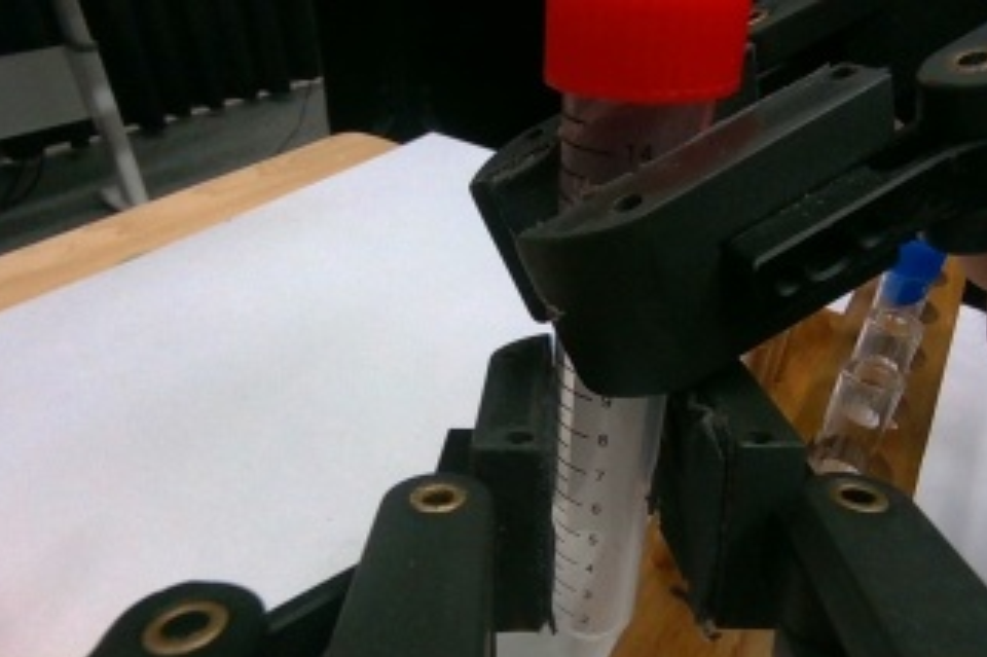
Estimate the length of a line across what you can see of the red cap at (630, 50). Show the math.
Physical span ≈ 2.1 cm
Edge pixels: (547, 50), (741, 50)
Span in the image = 741 - 547 = 194 px
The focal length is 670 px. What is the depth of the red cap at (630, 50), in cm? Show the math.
Depth = focal length * physical span / span in the image = 670 * 2.1 / 194 = 7.3 cm
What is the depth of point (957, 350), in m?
0.370
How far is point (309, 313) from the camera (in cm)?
35.7
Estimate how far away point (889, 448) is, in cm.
18.0
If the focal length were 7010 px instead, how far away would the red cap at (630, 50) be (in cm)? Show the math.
Depth = focal length * physical span / span in the image = 7010 * 2.1 / 194 = 75.9 cm
